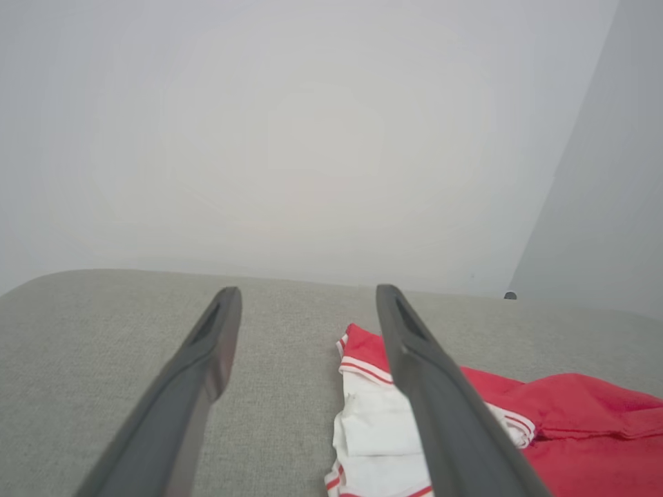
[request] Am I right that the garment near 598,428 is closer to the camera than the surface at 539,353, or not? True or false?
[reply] true
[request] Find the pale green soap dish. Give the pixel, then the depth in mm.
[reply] not in view
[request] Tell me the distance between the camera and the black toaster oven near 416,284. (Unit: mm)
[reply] no black toaster oven in view
